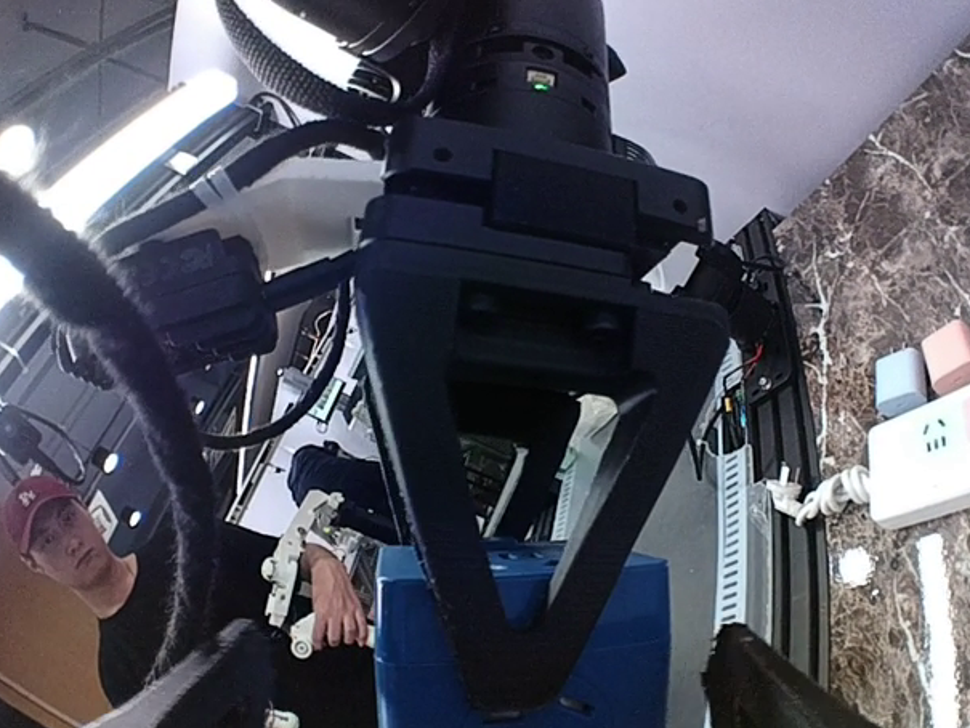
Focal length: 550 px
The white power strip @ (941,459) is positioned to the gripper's right.
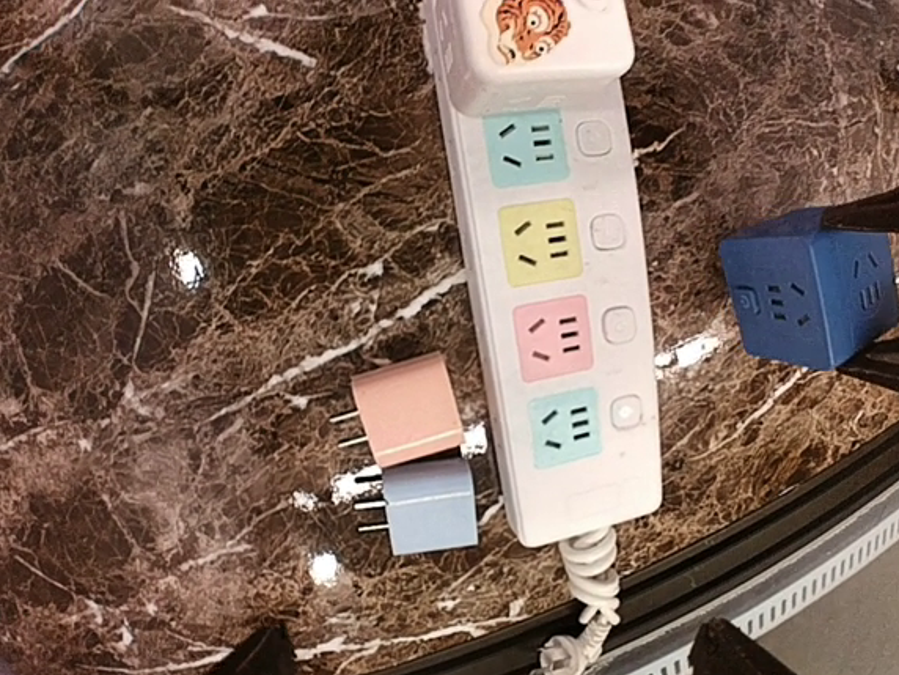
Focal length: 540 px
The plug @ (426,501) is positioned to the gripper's left.
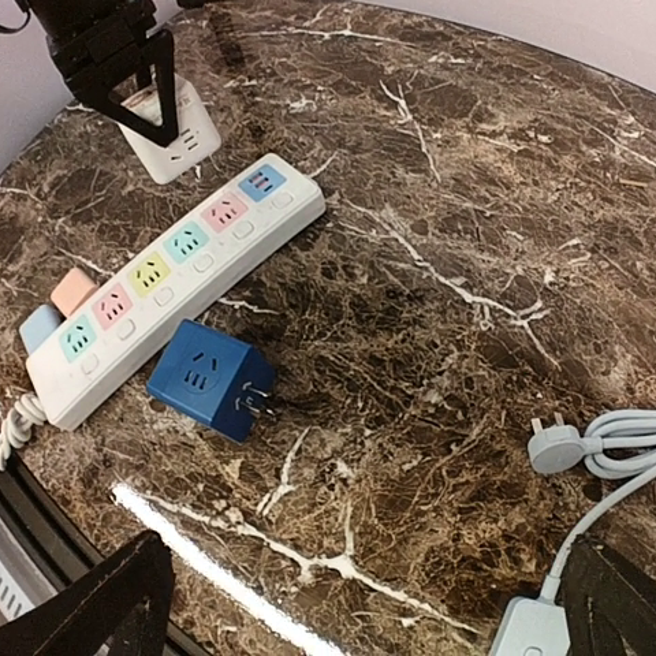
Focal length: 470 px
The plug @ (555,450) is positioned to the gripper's right.
